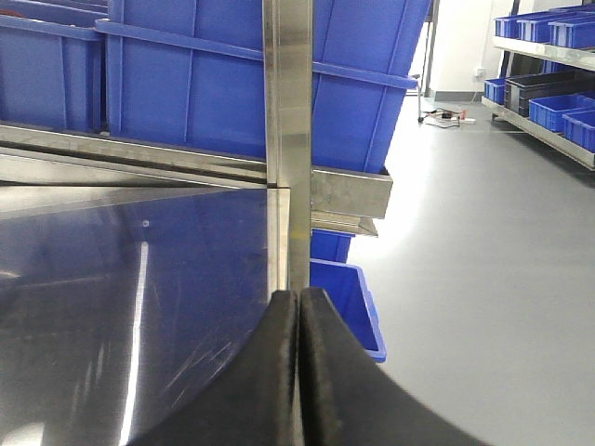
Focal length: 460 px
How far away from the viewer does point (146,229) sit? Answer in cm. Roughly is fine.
Maybe 53 cm.
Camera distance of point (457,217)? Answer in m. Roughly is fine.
Point (457,217) sits about 2.46 m away.
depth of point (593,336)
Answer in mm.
Point (593,336) sits about 1575 mm away.
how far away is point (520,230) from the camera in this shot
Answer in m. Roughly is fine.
Somewhere near 2.33 m.
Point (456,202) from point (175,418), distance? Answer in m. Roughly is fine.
Around 2.77 m, point to point.
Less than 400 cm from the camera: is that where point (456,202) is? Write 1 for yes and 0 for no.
1
